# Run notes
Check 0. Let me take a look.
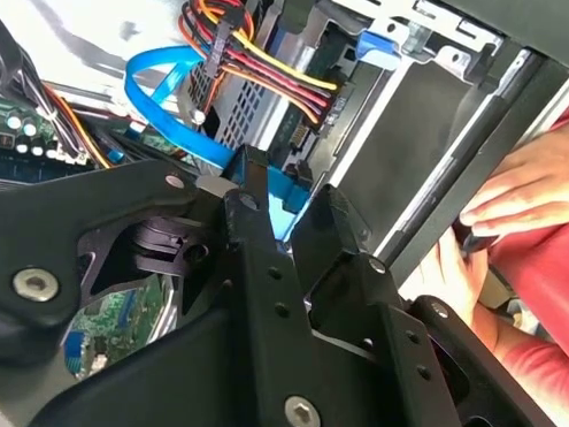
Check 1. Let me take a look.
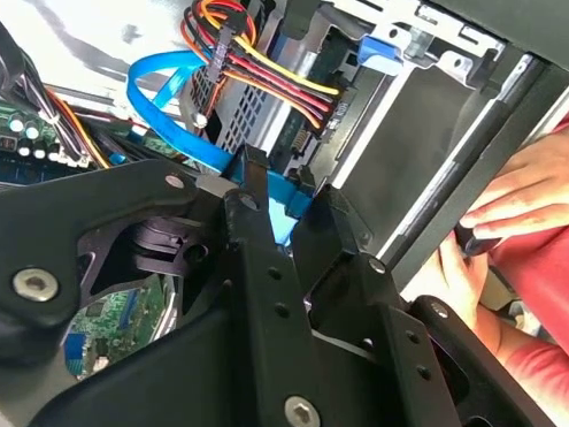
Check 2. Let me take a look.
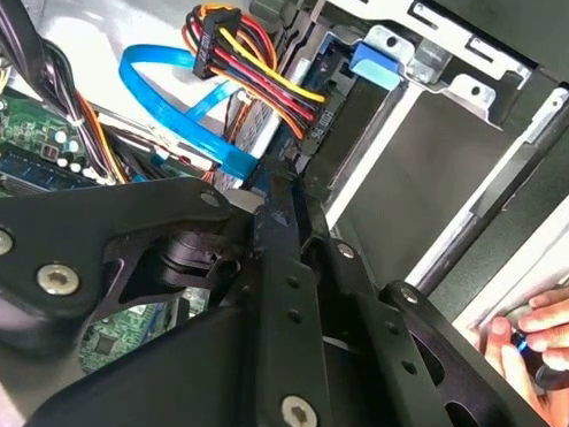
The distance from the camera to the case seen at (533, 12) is 13.9 centimeters.
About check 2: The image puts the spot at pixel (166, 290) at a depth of 10.5 centimeters.
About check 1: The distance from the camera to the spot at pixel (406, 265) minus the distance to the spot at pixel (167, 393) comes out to 17.8 centimeters.
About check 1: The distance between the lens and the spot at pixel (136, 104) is 15.2 centimeters.
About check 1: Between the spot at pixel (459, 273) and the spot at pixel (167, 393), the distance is 48.3 centimeters.
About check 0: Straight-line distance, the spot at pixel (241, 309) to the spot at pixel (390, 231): 16.5 centimeters.
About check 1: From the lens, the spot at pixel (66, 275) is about 6.8 centimeters away.
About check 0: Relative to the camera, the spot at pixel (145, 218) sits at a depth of 9.7 centimeters.
